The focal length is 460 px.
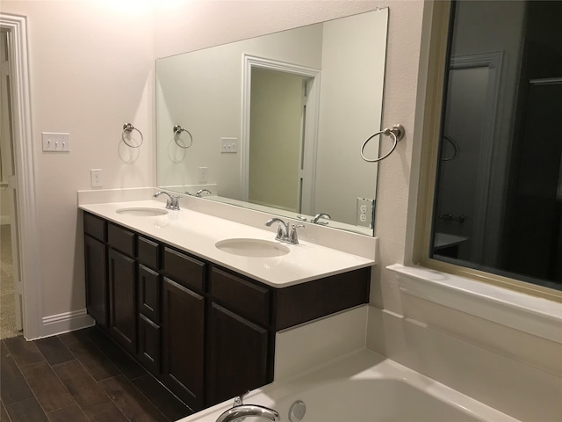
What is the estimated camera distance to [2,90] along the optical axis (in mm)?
2826

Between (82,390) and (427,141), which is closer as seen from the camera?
(427,141)

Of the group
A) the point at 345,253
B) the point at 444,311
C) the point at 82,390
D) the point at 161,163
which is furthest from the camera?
the point at 161,163

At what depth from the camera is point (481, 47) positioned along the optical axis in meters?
1.59

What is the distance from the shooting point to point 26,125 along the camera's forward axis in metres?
2.69

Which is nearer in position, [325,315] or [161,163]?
[325,315]

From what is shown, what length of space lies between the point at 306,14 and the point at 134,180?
5.74 ft

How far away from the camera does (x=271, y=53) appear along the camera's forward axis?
2322mm

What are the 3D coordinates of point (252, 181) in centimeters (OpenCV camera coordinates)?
(-16, -16, 257)

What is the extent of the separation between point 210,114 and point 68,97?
0.89 m

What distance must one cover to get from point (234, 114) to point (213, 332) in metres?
1.30

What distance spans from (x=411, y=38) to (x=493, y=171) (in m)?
0.56

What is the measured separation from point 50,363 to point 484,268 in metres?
2.33

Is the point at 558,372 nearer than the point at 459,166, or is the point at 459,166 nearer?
the point at 558,372

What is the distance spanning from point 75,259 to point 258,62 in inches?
69.2

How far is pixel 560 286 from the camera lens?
4.68 feet

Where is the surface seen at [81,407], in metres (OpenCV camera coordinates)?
(-0.95, 0.94, 2.19)

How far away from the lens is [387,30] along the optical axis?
5.68 ft

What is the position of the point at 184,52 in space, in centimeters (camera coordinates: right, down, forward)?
(-61, -100, 291)

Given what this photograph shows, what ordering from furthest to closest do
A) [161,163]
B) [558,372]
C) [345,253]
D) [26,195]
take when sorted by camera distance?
[161,163] > [26,195] > [345,253] > [558,372]

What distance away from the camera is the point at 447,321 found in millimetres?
1625

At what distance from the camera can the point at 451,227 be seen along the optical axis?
1.72 metres

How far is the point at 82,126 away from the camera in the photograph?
2918 millimetres
